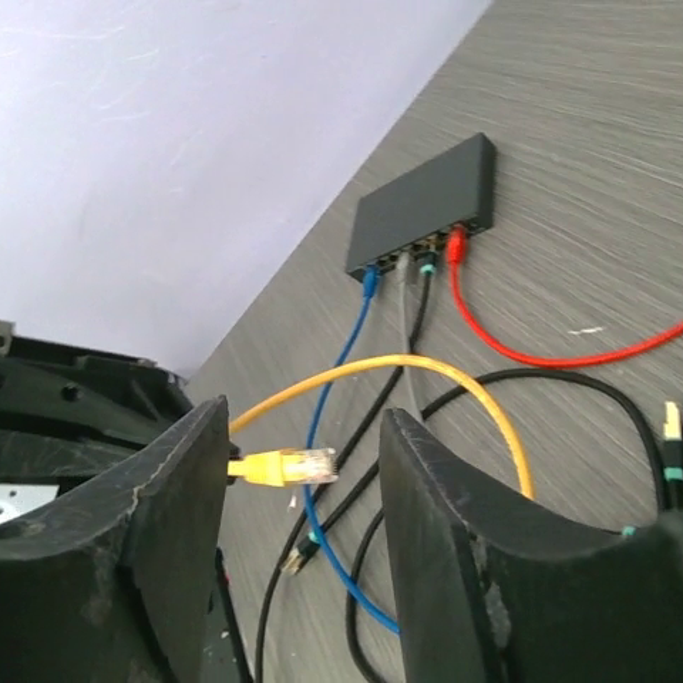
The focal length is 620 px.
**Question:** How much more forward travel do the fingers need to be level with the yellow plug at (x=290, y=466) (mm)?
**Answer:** 24 mm.

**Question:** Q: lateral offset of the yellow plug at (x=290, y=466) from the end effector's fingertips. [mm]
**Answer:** Left: 4 mm.

